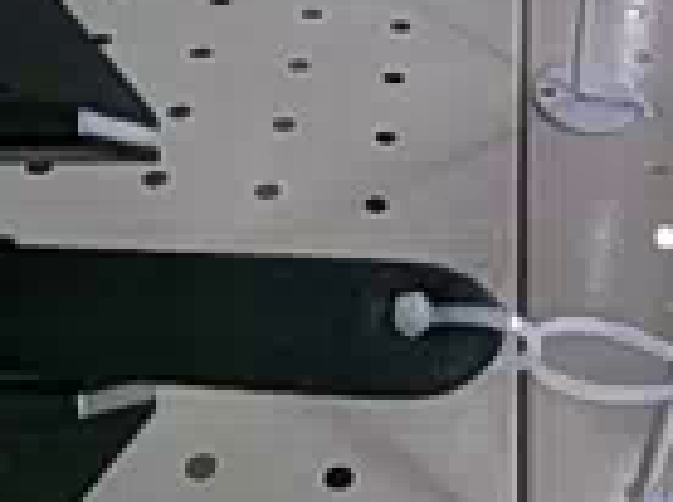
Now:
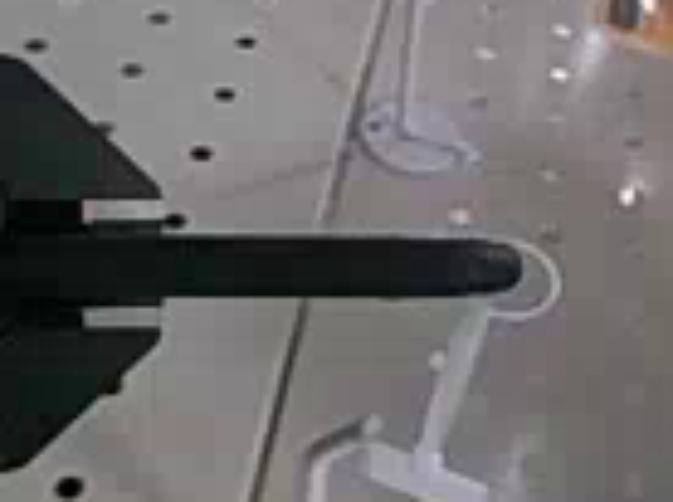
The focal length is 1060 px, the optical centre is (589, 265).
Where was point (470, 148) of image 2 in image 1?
[646, 103]
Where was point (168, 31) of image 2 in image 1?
[323, 25]
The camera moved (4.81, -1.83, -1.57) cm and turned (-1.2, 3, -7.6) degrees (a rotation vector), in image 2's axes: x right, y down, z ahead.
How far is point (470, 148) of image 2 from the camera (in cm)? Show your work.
Match in image 1: (646, 103)
Lens distortion: small
With the camera's turn undone = (646, 103) rotated by (1.2, -3, 7.6) degrees = (613, 86)
Shift in x = 613 − 470 = 143 px
Pixels from centre = 613 − 589 = 24 px
Depth = (focal length × move right − pixels from centre × move ahead) / shift = (1060 × 4.81 − 24 × (-1.57)) / 143 = (5098.6 − (-37.68)) / 143 = 5136.28 / 143 = 35.9 cm
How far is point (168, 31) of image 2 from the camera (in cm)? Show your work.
Match in image 1: (323, 25)
Lens distortion: small
With the camera's turn undone = (323, 25) rotated by (1.2, -3, 7.6) degrees = (298, -39)
Shift in x = 298 − 168 = 130 px
Pixels from centre = 298 − 589 = -291 px
Depth = (focal length × move right − pixels from centre × move ahead) / shift = (1060 × 4.81 − (-291) × (-1.57)) / 130 = (5098.6 − 456.87) / 130 = 4641.73 / 130 = 35.7 cm
